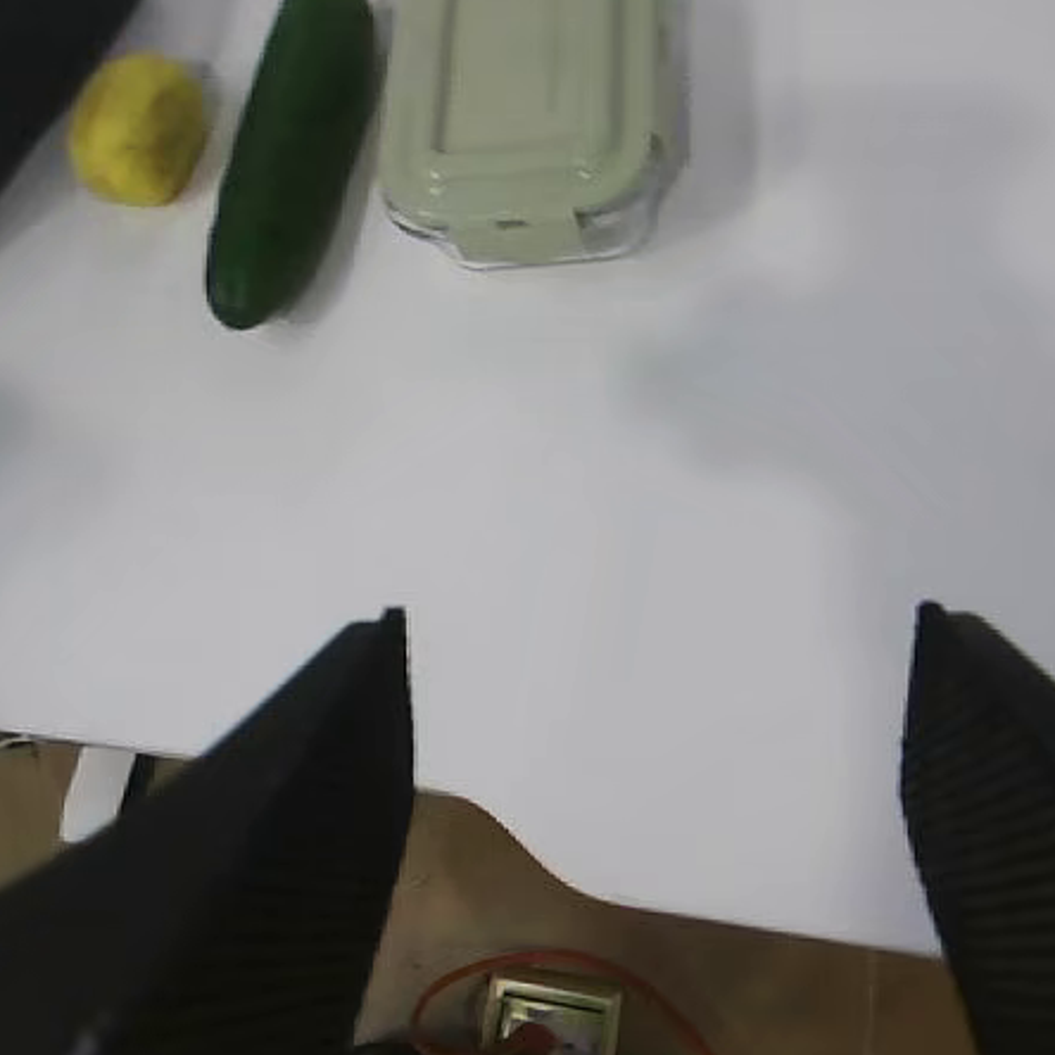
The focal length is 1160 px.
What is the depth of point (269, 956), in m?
0.081
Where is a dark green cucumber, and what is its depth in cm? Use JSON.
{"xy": [307, 110], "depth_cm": 46.6}
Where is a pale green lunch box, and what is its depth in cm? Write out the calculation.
Position in the image: (533, 86)
Edges: (386, 95), (676, 95)
Size in pixels = 676 - 386 = 290 px
Physical size ≈ 10.6 cm
Depth = focal length · physical size / size in pixels = 1160 · 10.6 / 290 = 42.4 cm
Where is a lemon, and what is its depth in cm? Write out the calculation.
Position in the image: (139, 129)
Edges: (106, 198), (168, 60)
Size in pixels = √((168 - 106)² + (198 - 60)²) = 151 px
Physical size ≈ 6.5 cm
Depth = focal length · physical size / size in pixels = 1160 · 6.5 / 151 = 49.9 cm
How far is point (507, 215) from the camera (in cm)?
40.2
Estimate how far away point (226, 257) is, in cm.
43.6
